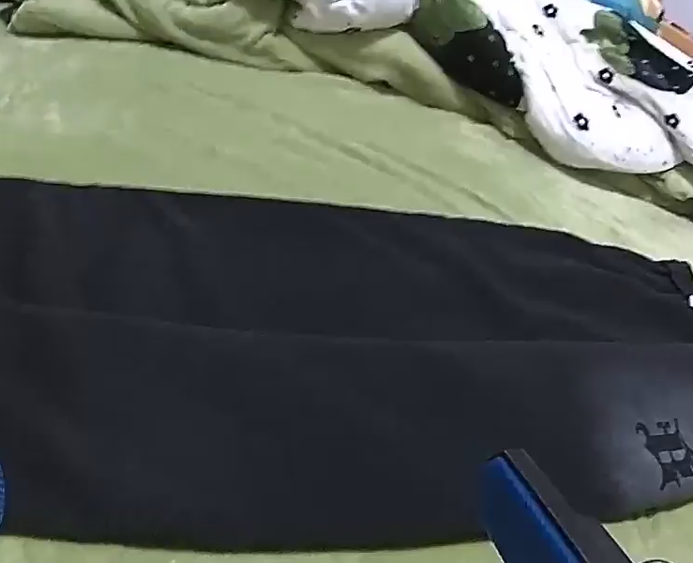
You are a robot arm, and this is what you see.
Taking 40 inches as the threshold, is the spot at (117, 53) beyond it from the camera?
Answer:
nope
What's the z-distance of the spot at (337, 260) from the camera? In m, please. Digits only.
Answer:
0.449
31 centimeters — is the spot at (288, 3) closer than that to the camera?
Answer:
nope
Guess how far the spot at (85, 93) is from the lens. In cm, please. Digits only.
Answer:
56.9
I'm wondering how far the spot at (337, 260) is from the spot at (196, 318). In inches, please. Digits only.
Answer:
5.2
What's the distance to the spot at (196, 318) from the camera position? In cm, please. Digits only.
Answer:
35.9
